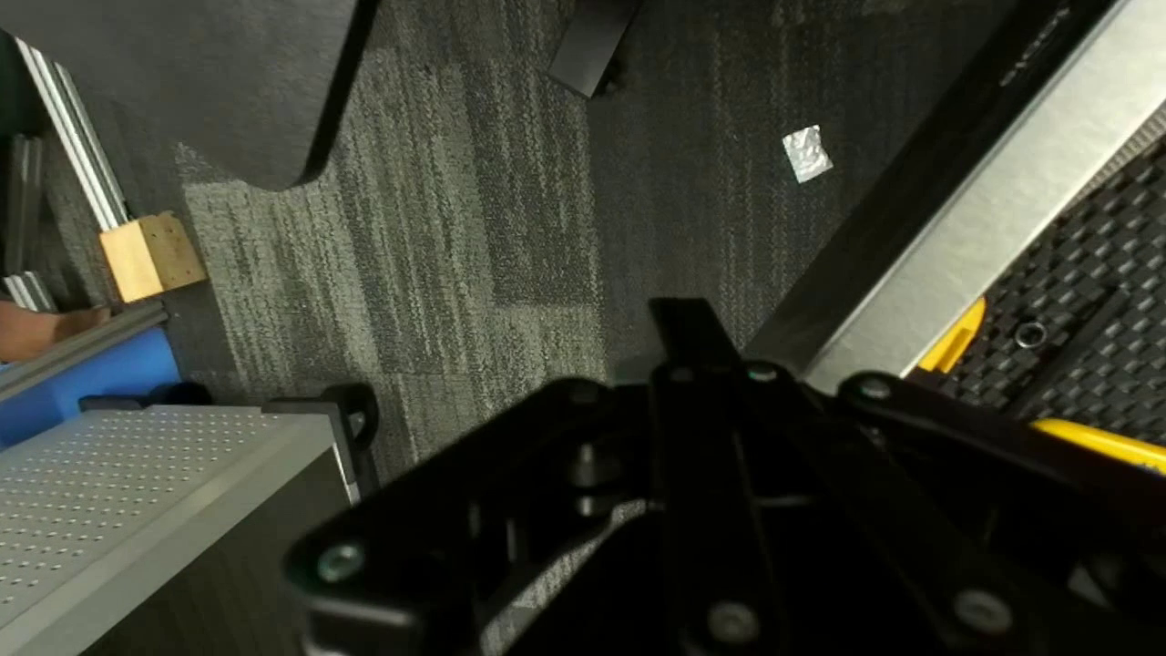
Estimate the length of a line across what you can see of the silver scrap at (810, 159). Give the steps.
Actual span ~ 6.3 cm
Opposite edges: (798, 130), (817, 176)
Span in pixels = sqrt((817 - 798)**2 + (176 - 130)**2) = 50 px
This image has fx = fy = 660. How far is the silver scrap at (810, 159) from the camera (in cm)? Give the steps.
Depth = focal length * actual span / span in pixels = 660 * 6.3 / 50 = 83.2 cm
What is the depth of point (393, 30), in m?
0.932
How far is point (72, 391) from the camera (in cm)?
116.6
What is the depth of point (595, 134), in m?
0.913
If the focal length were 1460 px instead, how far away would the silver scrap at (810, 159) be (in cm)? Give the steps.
Depth = focal length * actual span / span in pixels = 1460 * 6.3 / 50 = 184.0 cm
